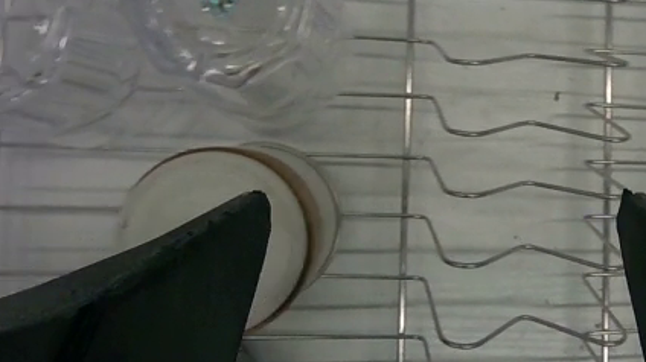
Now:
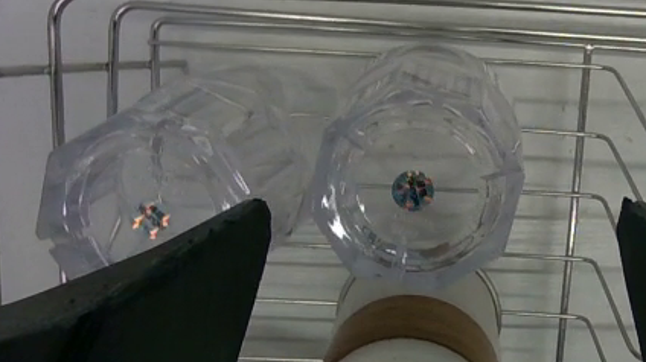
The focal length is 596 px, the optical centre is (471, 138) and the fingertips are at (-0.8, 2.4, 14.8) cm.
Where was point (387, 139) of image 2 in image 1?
out of view
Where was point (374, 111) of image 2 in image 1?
out of view
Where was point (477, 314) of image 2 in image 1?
[305, 183]
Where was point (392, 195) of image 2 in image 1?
out of view
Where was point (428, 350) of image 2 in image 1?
[240, 164]
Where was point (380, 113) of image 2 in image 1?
out of view
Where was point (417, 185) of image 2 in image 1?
out of view
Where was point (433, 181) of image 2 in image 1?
out of view
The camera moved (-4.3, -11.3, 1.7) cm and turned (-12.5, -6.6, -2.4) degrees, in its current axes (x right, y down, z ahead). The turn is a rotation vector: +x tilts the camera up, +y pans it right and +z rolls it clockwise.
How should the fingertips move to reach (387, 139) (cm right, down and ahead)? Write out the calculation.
Same point in image 1: out of view, so can't triangulate
Depth by eye ≈ 18.2 cm
Right of the camera = (x − centre x) × depth / focal length = (387 − 471) × 18.2 / 596 = -2.6 cm
Down from the camera = (y − centre y) × depth / focal length = (139 − 138) × 18.2 / 596 = 0.0 cm
From the fingertips = (right, down, depth) − fingertips = (-2.6, 0.0, 18.2) − (-0.8, 2.4, 14.8) = (-1.8, -2.4, 3.4) cm
Between the fingers? no
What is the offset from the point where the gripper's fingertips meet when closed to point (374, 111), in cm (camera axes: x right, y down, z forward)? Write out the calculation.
Same point in image 1: out of view, so can't triangulate
Depth by eye ≈ 18.0 cm
Right of the camera = (x − centre x) × depth / focal length = (374 − 471) × 18.0 / 596 = -2.9 cm
Down from the camera = (y − centre y) × depth / focal length = (111 − 138) × 18.0 / 596 = -0.8 cm
From the fingertips = (right, down, depth) − fingertips = (-2.9, -0.8, 18.0) − (-0.8, 2.4, 14.8) = (-2.1, -3.2, 3.2) cm
Between the fingers? no
